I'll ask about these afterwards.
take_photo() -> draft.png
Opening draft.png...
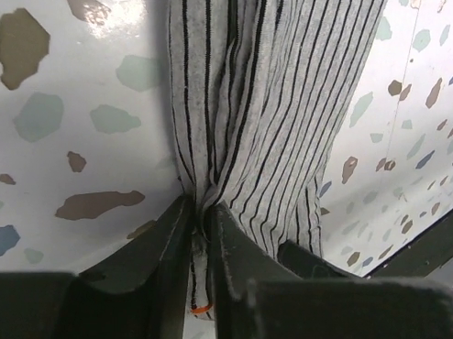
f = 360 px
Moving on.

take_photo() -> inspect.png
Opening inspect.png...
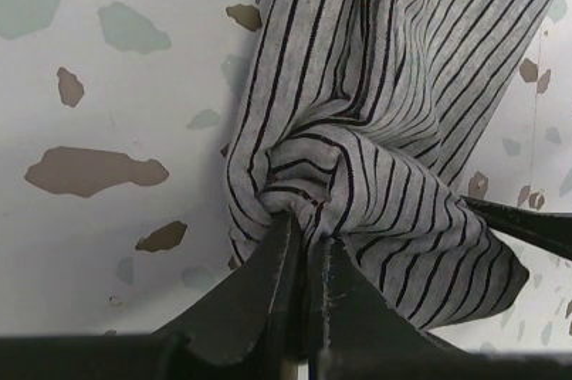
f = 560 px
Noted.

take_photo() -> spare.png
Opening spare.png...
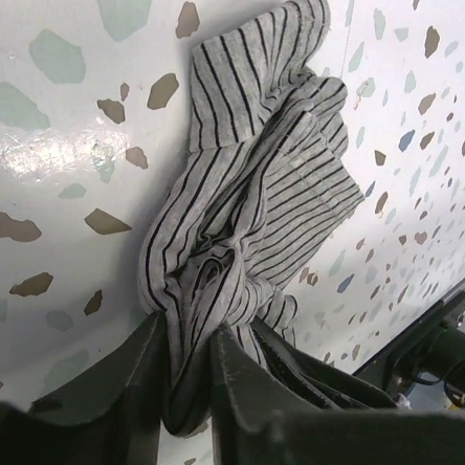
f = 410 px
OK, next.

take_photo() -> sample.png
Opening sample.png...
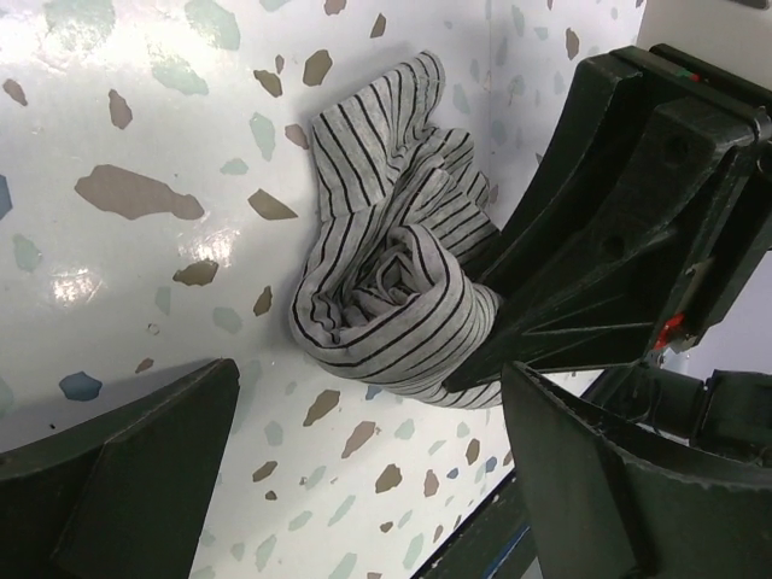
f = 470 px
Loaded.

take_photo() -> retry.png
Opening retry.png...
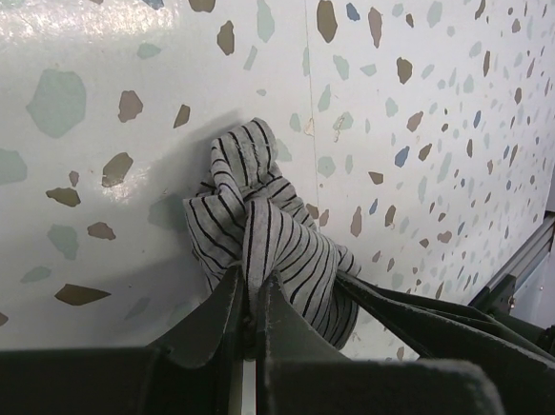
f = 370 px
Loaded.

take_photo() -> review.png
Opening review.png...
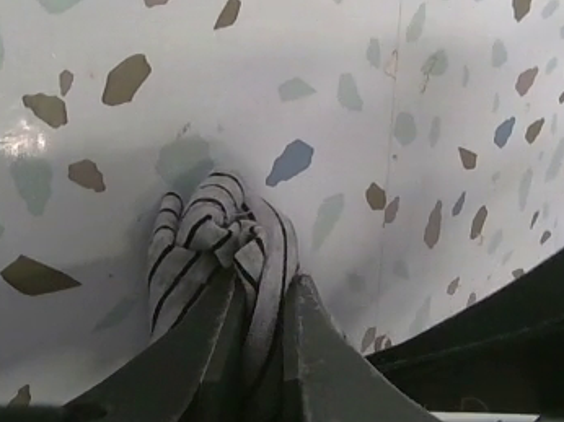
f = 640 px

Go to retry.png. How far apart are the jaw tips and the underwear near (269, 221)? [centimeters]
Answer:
around 2.5 cm
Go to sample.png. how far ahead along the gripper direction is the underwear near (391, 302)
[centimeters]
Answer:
around 2.8 cm
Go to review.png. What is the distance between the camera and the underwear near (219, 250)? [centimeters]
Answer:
around 14.1 cm
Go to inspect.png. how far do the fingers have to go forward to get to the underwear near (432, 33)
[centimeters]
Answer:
around 5.1 cm
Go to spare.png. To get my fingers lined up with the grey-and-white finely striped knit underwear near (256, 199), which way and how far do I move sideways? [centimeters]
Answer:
right: 2.5 cm
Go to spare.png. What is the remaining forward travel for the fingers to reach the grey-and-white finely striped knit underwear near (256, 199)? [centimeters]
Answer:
around 3.1 cm
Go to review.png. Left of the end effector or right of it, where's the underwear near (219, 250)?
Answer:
left
